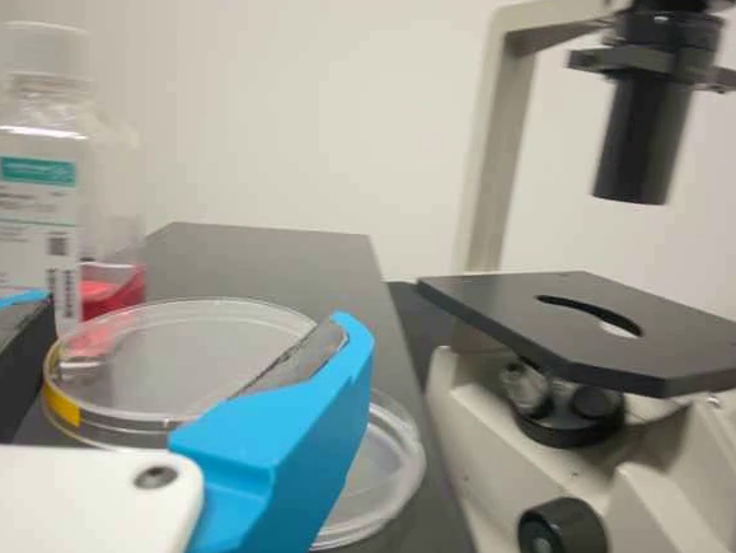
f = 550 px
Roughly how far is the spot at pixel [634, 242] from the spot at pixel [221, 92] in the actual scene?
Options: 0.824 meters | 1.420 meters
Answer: 0.824 meters
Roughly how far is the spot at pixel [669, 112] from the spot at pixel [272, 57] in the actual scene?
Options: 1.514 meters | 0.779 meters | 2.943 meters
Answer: 0.779 meters
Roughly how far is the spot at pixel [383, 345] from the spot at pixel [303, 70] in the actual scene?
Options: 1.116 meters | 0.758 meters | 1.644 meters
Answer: 0.758 meters
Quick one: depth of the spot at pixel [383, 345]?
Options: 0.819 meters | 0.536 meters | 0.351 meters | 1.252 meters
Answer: 0.351 meters
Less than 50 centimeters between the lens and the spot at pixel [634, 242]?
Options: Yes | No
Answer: No
